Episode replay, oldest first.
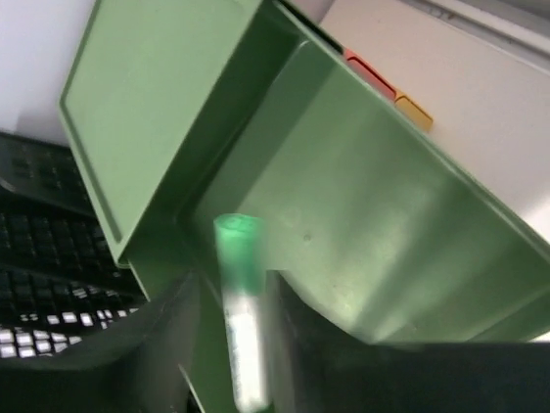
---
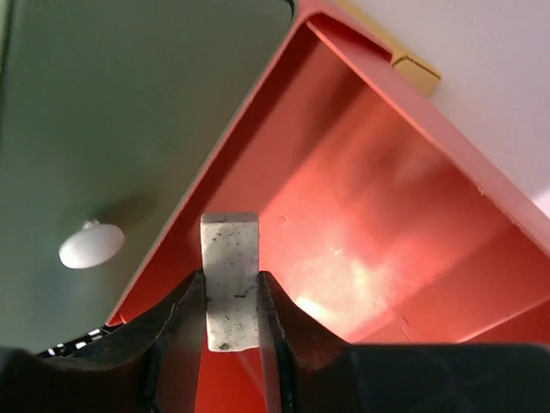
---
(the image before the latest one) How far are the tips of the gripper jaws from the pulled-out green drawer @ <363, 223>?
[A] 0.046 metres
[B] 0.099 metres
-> B
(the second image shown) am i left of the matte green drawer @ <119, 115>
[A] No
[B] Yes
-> A
